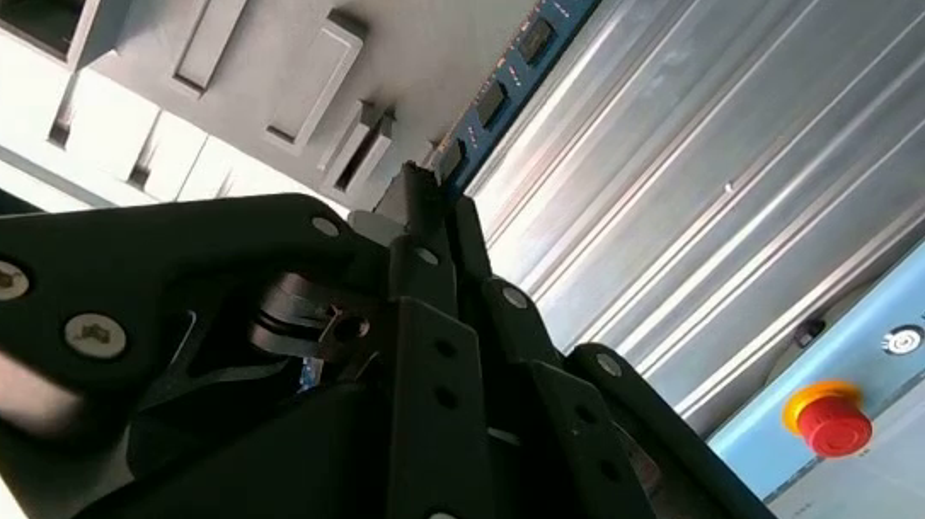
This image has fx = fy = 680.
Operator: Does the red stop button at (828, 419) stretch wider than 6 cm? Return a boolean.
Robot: false
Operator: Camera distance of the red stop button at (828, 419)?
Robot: approx. 31.3 cm
